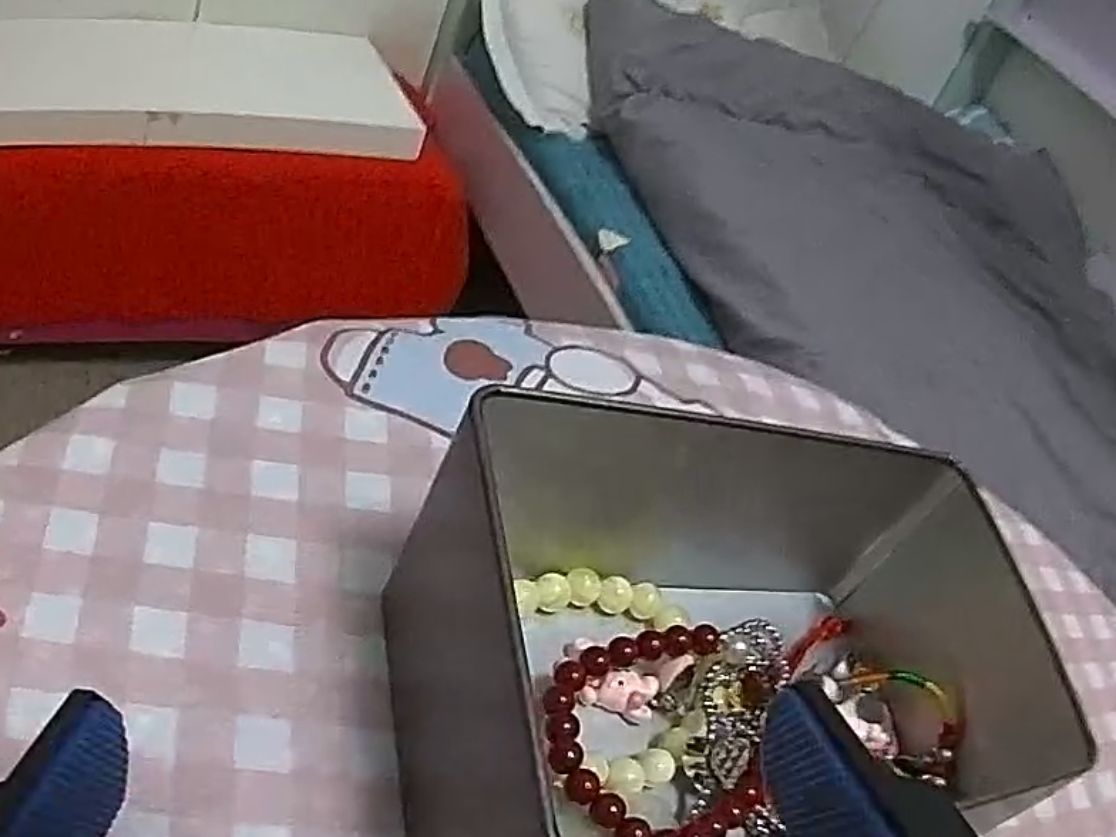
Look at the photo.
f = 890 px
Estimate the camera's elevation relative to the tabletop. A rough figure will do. 17 centimetres
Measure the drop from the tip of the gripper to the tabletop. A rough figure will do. 6 centimetres
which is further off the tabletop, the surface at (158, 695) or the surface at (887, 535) The surface at (887, 535)
